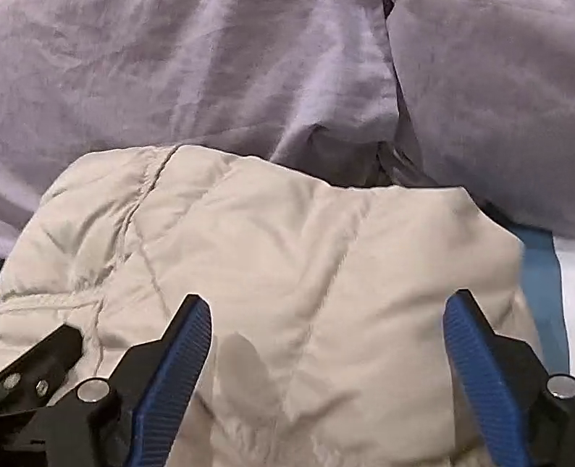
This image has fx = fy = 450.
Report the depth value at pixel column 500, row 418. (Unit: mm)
73 millimeters
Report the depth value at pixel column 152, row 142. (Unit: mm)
340 millimeters
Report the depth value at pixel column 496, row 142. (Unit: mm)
251 millimeters
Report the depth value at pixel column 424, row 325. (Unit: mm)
131 millimeters
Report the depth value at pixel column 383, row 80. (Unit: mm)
287 millimeters
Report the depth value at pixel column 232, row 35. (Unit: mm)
294 millimeters
